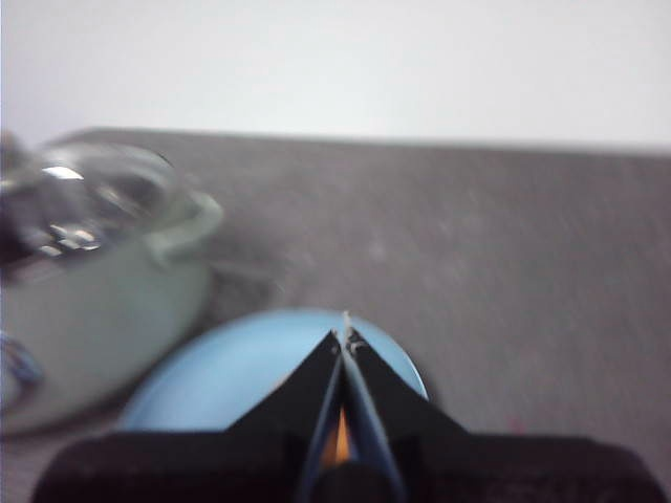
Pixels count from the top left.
1. Please tell me the depth of the plate seen at (219, 367) as seen from the camera. In centimeters, please. Roughly is fine.
37 cm.
2. Distance of point (156, 231) from the lens (centimeters)? Roughly is fine.
33 cm.
3. how far away is point (78, 383) from the camera in this shot
In centimeters, please. Roughly is fine.
31 cm.
4. How far does the camera sit from point (194, 231) (centimeters)? Roughly is fine.
34 cm.
5. How far back from the lens is point (93, 133) (centimeters)? Roughly is fine.
96 cm.
